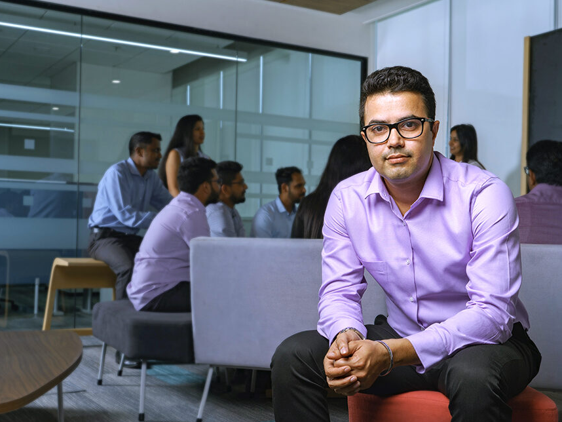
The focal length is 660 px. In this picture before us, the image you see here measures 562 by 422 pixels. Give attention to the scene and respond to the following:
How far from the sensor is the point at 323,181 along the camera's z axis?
2.88m

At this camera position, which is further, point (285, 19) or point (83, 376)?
point (285, 19)

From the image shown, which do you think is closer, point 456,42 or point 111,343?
point 111,343

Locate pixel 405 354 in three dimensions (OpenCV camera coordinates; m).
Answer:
(0.28, 0.32, 1.46)

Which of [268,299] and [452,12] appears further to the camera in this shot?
[452,12]

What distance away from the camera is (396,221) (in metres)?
1.70

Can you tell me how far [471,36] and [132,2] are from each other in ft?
9.27

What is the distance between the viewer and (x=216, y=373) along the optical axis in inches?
140

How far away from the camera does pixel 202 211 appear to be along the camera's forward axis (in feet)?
10.8

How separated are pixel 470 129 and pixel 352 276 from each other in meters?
3.81

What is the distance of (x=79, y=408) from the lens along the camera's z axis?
9.63 ft

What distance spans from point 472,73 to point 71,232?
3.52m

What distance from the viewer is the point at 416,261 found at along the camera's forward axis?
1.67m

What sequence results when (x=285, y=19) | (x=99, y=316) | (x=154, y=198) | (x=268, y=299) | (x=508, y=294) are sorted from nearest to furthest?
(x=508, y=294) → (x=268, y=299) → (x=99, y=316) → (x=154, y=198) → (x=285, y=19)

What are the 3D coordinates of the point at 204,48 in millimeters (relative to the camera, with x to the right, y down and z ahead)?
(-665, -1402, 5707)

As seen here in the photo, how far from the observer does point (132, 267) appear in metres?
4.22

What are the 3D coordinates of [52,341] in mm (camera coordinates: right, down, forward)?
(-904, 516, 2608)

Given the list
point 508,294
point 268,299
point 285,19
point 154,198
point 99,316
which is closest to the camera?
point 508,294

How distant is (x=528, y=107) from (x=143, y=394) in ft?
11.3

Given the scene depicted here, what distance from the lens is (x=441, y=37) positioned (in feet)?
19.2

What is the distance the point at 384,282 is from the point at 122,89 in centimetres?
408

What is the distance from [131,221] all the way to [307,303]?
2.27 meters

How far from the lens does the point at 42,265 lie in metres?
4.95
